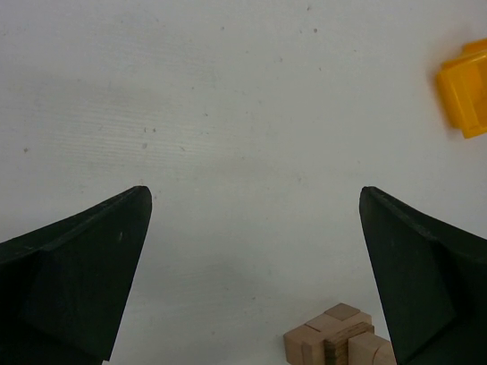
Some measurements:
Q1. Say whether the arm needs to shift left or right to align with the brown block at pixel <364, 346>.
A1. right

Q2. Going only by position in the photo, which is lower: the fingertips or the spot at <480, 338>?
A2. the spot at <480, 338>

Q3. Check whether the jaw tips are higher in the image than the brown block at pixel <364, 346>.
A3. yes

